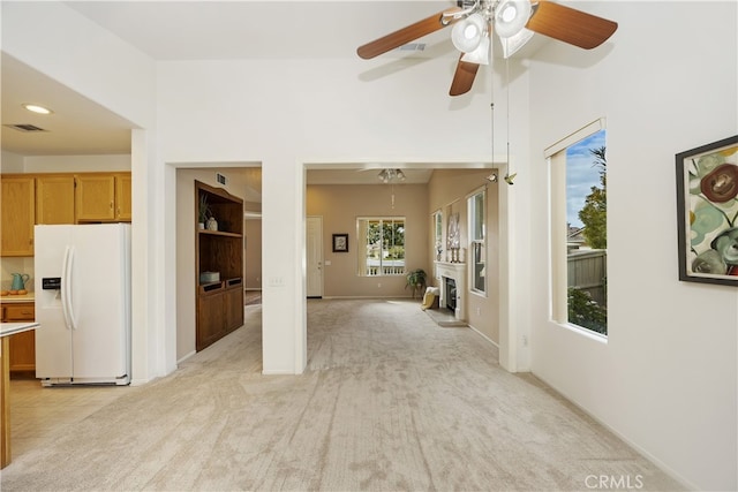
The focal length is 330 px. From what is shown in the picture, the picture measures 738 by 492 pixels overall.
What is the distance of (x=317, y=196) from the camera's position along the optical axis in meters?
9.28

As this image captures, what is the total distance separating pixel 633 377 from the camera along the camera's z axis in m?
2.13

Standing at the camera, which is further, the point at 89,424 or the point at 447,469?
the point at 89,424

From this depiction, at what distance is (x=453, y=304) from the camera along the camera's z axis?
6.89 m

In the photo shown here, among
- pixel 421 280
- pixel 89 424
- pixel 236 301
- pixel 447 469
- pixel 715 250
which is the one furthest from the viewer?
pixel 421 280

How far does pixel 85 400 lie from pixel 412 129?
3.98 meters

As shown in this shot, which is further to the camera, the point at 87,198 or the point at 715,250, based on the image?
the point at 87,198

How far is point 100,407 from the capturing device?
2820mm

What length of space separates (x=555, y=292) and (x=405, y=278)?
20.1ft

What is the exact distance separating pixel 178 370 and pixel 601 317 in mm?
4091

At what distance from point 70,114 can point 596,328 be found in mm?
4804

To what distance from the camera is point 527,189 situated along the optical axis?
346 centimetres

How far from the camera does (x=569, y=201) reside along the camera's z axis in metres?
2.95

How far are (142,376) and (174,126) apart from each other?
255cm

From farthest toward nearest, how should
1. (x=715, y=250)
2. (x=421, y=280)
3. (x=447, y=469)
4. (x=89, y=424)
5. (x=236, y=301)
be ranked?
(x=421, y=280)
(x=236, y=301)
(x=89, y=424)
(x=447, y=469)
(x=715, y=250)

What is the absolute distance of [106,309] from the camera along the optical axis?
3219 mm

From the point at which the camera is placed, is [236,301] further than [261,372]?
Yes

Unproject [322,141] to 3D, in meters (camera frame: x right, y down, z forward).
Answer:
(-0.49, -1.10, 3.50)

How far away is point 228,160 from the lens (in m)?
3.48

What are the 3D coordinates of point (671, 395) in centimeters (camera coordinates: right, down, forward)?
(169, 84, 186)

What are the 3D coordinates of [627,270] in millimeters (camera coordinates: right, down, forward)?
(1689, 158, 2178)

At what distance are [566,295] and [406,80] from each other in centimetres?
262

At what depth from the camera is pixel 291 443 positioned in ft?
7.34
